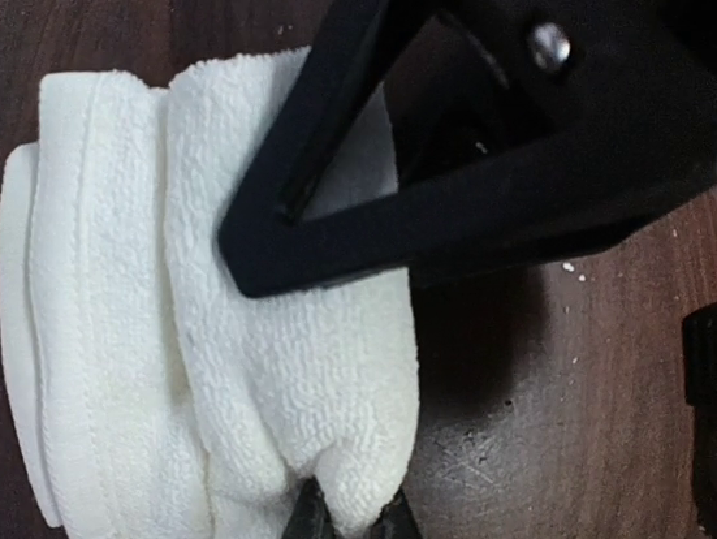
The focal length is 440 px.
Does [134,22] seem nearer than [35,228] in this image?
No

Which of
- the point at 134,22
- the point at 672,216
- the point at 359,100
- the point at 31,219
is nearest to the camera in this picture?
the point at 359,100

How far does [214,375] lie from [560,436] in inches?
4.57

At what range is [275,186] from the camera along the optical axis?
0.231ft

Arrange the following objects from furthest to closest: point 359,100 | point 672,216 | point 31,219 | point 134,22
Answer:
point 672,216
point 134,22
point 31,219
point 359,100

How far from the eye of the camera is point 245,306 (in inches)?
2.94

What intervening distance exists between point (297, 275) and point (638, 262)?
14.4 cm

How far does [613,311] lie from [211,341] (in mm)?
138

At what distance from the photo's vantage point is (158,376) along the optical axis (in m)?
0.09

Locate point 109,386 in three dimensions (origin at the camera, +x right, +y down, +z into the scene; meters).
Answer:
(-0.055, 0.026, 0.084)

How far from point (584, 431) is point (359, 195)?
0.12 metres

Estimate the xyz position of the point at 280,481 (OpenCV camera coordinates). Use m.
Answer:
(-0.015, 0.041, 0.078)

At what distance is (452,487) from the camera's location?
0.392 feet

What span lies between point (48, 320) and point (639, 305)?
0.628ft

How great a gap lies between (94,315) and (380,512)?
0.236 feet

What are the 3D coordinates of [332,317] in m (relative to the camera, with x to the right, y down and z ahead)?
(-0.004, 0.008, 0.073)

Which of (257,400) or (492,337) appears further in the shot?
(492,337)

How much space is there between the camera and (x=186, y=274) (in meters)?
0.07

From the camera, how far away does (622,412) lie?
13.9 centimetres

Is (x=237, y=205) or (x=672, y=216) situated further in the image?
(x=672, y=216)

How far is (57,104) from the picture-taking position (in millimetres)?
80

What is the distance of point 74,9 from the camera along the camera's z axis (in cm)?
10.7

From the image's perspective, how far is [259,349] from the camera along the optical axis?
7.4cm
